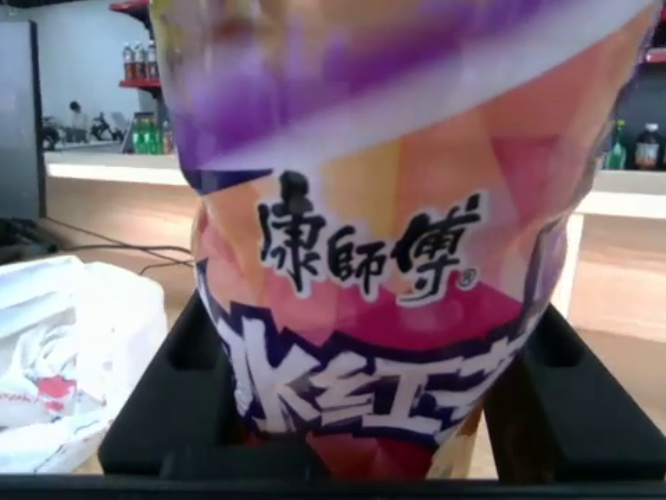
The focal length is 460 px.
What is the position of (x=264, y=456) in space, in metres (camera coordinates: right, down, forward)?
(-0.009, 0.028, 0.060)

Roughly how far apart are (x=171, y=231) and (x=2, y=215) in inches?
9.59

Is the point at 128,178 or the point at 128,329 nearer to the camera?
the point at 128,329

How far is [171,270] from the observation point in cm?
69.1

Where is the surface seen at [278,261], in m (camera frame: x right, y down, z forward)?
(-0.007, 0.002, 0.060)

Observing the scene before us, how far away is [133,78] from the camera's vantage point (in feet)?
7.27

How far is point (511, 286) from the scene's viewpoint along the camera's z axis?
64 mm

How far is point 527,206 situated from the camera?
0.06 metres

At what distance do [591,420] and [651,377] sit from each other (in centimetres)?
43.0

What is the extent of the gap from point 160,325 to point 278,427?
38.0cm

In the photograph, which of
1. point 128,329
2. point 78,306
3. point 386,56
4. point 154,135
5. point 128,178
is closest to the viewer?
point 386,56

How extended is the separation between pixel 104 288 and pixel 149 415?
0.45m

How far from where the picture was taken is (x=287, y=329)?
65mm

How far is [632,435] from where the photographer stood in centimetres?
6.6

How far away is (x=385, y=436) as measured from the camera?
7.4 centimetres

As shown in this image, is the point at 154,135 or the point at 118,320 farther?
the point at 154,135

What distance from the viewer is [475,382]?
0.07 m

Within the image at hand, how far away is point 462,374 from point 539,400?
0.048 ft

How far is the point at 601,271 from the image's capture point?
0.46 metres

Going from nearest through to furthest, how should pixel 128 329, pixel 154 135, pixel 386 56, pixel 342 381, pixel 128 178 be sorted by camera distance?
pixel 386 56 → pixel 342 381 → pixel 128 329 → pixel 128 178 → pixel 154 135

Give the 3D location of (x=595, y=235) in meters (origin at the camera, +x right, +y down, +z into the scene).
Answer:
(0.263, -0.014, 0.454)

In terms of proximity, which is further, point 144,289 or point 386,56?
point 144,289
